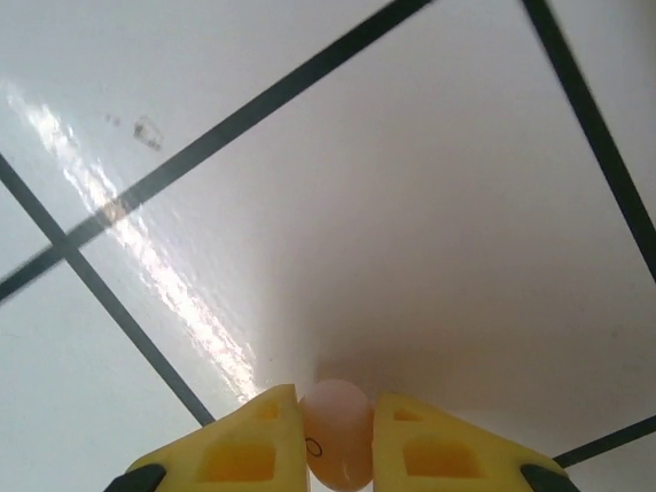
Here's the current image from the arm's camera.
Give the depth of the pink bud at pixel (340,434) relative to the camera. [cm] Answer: 8.2 cm
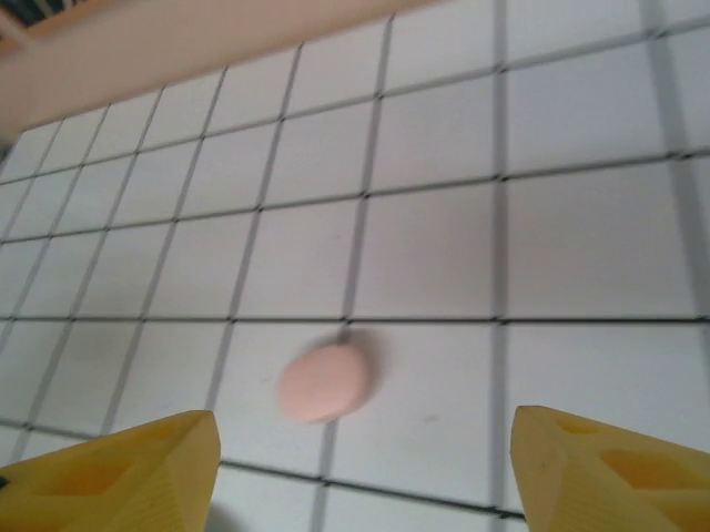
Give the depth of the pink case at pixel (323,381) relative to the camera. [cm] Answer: 25.9 cm
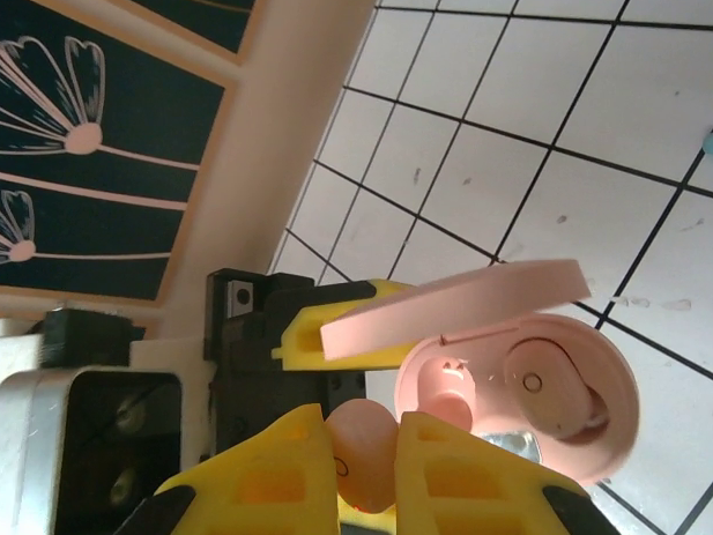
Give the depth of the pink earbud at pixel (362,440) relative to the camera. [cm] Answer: 8.3 cm
